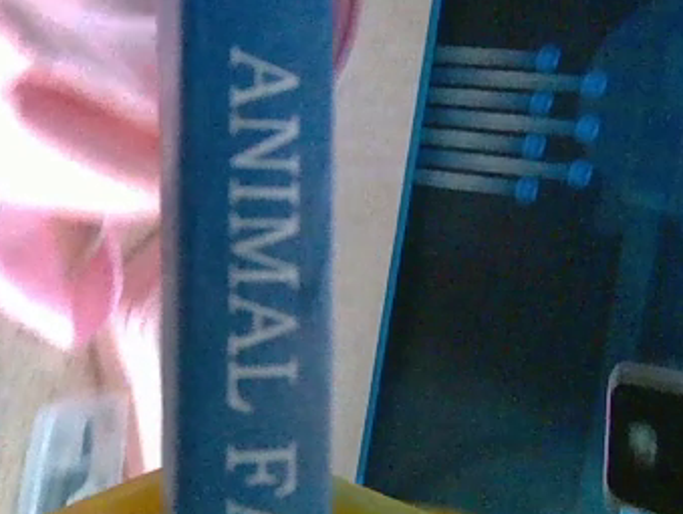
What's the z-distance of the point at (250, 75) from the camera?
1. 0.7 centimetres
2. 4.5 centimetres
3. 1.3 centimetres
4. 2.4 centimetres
2. 4.5 centimetres
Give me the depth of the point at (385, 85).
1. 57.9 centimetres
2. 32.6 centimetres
1. 57.9 centimetres
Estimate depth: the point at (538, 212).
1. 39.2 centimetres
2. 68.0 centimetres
2. 68.0 centimetres
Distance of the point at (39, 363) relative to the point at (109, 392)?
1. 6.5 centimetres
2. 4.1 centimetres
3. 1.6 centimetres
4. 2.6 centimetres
2. 4.1 centimetres
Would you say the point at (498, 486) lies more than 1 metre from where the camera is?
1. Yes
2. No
2. No
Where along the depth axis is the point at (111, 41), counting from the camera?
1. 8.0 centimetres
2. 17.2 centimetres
2. 17.2 centimetres
